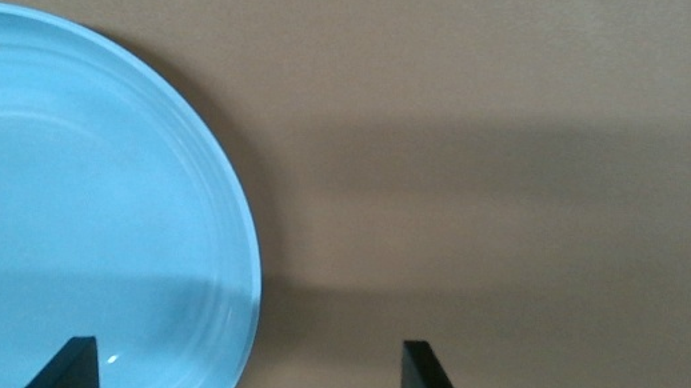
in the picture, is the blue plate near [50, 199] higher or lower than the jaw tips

higher

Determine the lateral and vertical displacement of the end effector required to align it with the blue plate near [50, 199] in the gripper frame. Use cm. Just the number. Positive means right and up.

[-8.4, 4.1]

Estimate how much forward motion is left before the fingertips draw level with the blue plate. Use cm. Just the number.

4.7

